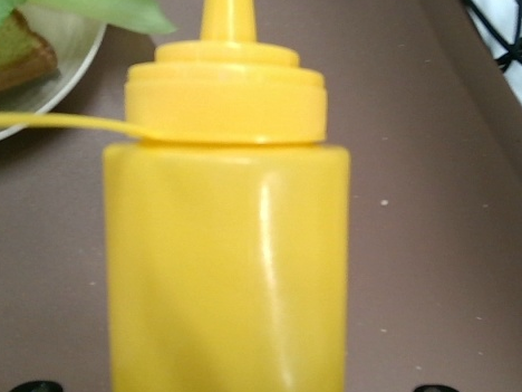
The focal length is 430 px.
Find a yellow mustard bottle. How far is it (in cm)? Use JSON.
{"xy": [225, 208], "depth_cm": 7.6}
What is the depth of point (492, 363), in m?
0.31
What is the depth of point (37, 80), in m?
0.23
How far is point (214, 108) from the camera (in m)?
0.08
